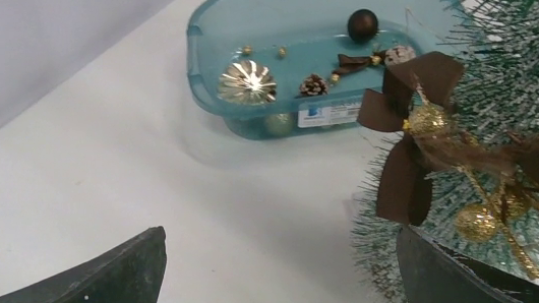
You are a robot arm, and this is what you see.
- Edge to edge, how wide is the dark ball at pixel column 364, row 22? Give it in cm. Use a full sentence.
- The dark ball at pixel column 364, row 22 is approximately 4.4cm in width.
- Camera-to-gold ribbed ball at pixel column 475, row 223 range? Give it in cm. Use a full sentence.
- The distance between the lens and the gold ribbed ball at pixel column 475, row 223 is 14.0cm.
- Please compare the pinecone at pixel column 314, row 85 and the teal tray at pixel column 300, row 16 and say which is nearer to the camera. Use a full sentence.
- Of the pinecone at pixel column 314, row 85 and the teal tray at pixel column 300, row 16, nearest the camera position is the pinecone.
